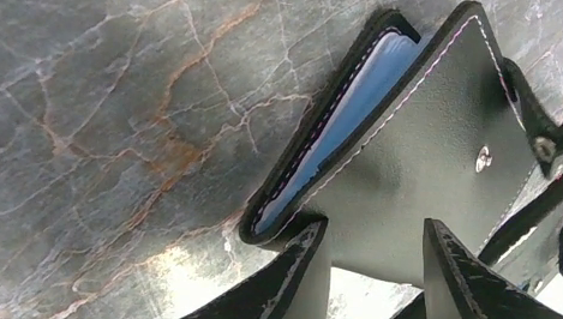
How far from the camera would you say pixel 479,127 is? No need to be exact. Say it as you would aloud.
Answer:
fifteen centimetres
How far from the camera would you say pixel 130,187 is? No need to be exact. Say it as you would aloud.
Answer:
eleven centimetres
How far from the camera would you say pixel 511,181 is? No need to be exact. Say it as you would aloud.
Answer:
nineteen centimetres
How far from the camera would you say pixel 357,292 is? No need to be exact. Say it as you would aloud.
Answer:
twenty centimetres
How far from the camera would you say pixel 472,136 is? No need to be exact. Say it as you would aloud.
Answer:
fifteen centimetres
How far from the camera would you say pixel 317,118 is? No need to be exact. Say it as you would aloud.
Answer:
fourteen centimetres
